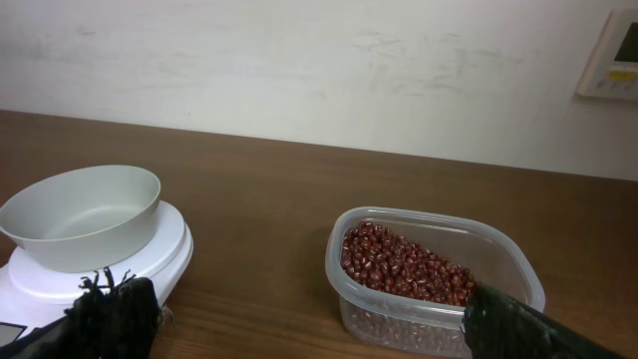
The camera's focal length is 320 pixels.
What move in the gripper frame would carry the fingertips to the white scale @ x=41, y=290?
left: 21.8 cm, then down: 11.4 cm, then forward: 12.0 cm
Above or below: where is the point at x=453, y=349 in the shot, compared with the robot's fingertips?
below
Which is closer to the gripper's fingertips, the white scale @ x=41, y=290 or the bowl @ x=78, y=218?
the white scale
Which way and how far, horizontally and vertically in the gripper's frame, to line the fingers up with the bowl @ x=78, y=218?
left: 24.1 cm, then down: 9.9 cm
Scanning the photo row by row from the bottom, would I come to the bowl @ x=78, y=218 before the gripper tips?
no
